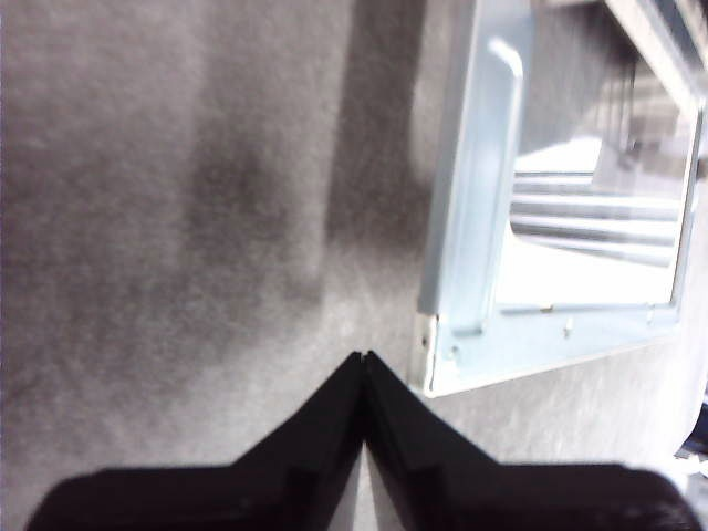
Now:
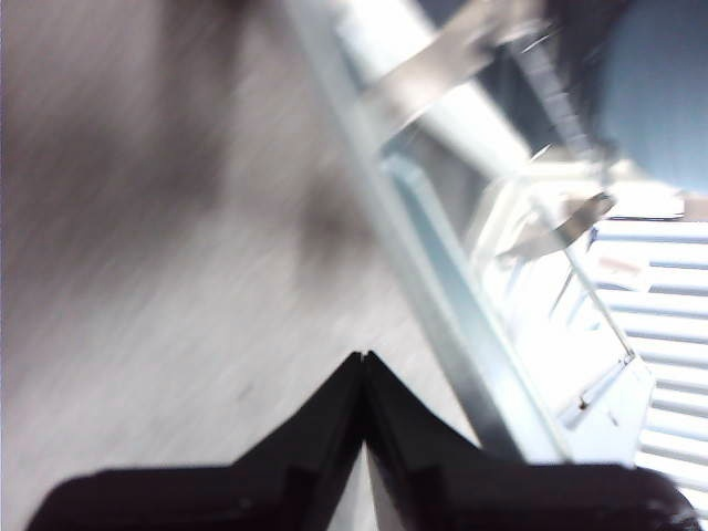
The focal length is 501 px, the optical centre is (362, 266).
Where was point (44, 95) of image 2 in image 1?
out of view
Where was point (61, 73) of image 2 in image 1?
out of view
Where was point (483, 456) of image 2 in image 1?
on the gripper
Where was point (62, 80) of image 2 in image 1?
out of view
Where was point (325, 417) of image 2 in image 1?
on the gripper
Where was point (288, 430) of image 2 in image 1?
on the gripper
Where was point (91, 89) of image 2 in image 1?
out of view
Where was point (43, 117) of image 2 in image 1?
out of view
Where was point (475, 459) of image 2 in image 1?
on the gripper
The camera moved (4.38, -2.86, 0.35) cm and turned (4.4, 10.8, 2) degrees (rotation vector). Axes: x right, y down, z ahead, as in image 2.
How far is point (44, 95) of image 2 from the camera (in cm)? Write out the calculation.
Match in image 1: out of view, so can't triangulate
Depth ≈ 13.2 cm
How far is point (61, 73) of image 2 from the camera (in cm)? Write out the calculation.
Match in image 1: out of view, so can't triangulate
Depth ≈ 13.5 cm
